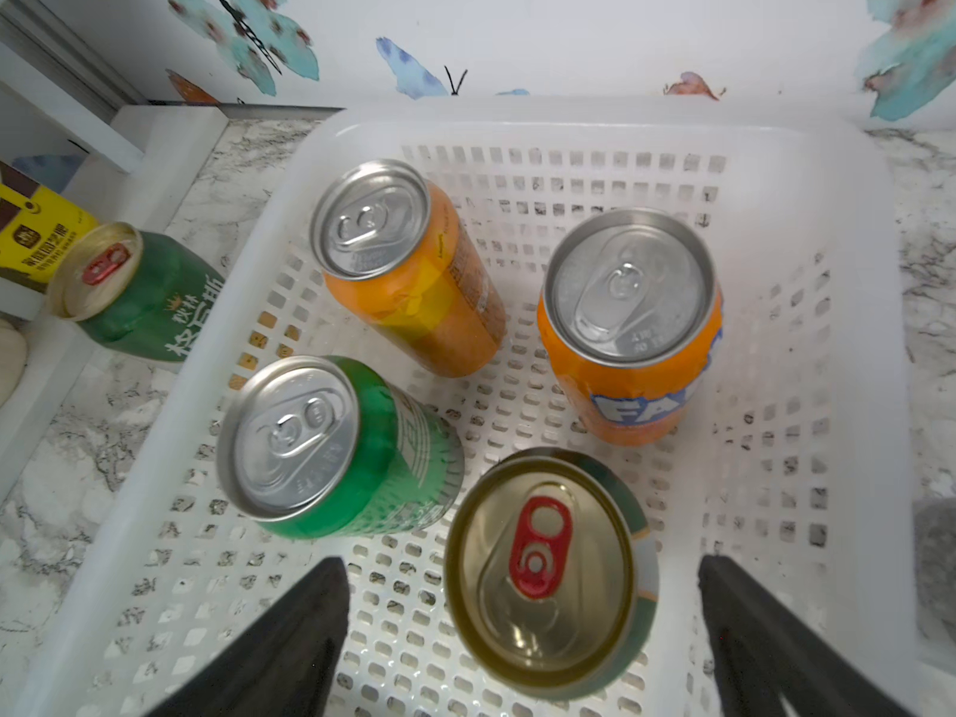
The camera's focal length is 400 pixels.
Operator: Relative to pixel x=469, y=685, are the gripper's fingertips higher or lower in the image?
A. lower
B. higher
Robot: B
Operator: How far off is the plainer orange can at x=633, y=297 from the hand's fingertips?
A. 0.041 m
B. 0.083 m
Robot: B
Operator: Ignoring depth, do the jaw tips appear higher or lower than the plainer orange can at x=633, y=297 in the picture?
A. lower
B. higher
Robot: A
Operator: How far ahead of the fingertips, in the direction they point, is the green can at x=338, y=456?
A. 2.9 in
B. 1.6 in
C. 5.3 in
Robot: B
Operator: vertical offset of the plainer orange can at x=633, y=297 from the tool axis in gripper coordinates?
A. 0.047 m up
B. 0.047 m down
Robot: A
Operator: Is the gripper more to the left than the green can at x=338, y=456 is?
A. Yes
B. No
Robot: B
